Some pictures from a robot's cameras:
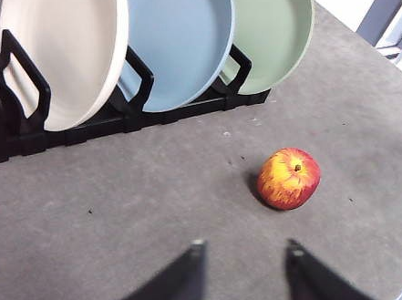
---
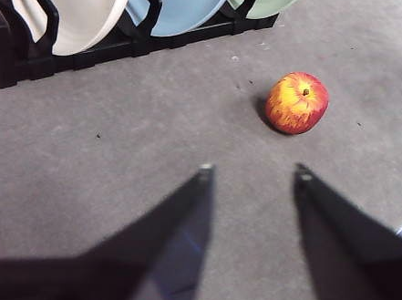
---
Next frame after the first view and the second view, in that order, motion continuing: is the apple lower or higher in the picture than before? Higher
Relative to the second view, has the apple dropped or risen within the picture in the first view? Dropped
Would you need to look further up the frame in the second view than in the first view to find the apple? Yes
